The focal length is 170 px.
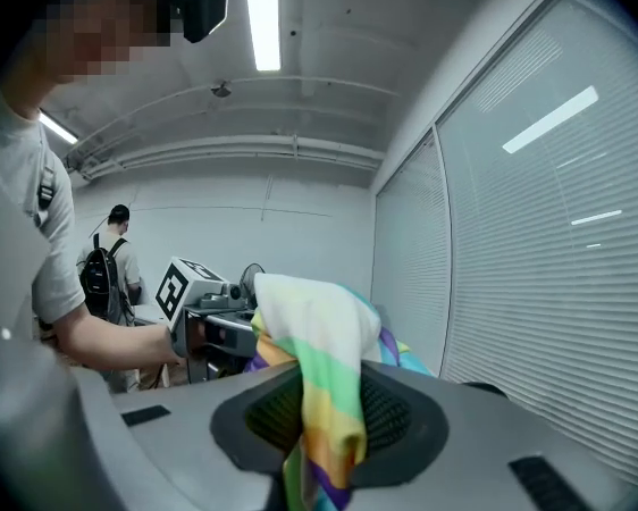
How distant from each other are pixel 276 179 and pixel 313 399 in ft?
7.866

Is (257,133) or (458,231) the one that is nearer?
(458,231)

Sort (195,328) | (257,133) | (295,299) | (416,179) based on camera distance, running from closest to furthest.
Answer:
(295,299), (195,328), (416,179), (257,133)

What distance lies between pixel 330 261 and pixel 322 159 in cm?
119.3

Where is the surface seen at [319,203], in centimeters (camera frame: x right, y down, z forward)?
(0.2, -64.1, 209.6)

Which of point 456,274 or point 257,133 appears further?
point 257,133

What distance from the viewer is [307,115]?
6.410 feet

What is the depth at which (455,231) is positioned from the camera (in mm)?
706

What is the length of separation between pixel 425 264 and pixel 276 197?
6.065 ft

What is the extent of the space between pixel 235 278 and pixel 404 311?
1805mm

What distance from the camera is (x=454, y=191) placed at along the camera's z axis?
28.59 inches

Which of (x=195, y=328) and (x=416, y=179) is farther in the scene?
(x=416, y=179)

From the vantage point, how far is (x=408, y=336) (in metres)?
0.957

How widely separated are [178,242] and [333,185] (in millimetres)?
2141

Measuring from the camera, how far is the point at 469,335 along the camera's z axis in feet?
1.727

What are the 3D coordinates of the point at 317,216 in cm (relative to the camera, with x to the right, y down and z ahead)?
(-2.4, -47.4, 206.2)

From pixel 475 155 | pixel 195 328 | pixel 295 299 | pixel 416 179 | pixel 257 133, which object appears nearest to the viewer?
pixel 295 299

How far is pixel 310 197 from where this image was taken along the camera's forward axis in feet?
6.939

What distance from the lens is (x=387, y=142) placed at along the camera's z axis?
162.6 centimetres

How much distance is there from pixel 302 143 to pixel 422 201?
4.492ft

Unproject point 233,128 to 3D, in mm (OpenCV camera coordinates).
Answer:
(-1161, -1687, 1930)

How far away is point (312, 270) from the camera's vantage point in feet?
6.356

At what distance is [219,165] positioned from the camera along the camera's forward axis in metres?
2.158
